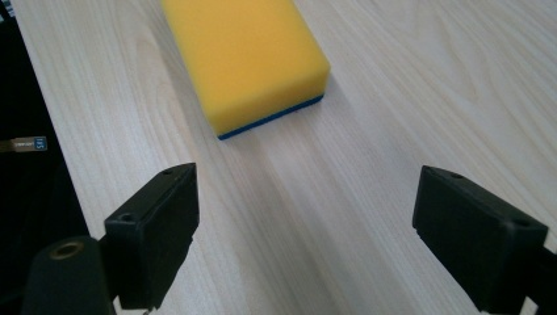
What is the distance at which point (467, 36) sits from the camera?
0.622 ft

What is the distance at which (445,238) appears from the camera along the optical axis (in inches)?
3.18

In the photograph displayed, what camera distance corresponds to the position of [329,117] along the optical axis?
0.175m

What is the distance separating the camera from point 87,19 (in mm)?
198

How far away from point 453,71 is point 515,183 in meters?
0.076

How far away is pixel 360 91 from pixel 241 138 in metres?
0.080

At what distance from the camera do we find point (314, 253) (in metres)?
0.153

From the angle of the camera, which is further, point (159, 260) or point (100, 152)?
point (100, 152)

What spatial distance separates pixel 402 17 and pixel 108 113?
0.204 m

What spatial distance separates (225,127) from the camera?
156mm

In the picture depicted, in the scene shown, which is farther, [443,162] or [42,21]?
[42,21]

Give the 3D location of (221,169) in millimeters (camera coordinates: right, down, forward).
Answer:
(-33, 7, 166)

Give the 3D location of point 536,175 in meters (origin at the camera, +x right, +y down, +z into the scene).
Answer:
(0.148, 0.010, 0.162)

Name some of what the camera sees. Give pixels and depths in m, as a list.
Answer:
- sponge (243,55): 0.147 m

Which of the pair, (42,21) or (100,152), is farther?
(42,21)

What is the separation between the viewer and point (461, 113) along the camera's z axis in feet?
0.571

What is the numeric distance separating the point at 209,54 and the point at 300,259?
118 mm

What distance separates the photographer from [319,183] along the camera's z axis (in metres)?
0.164
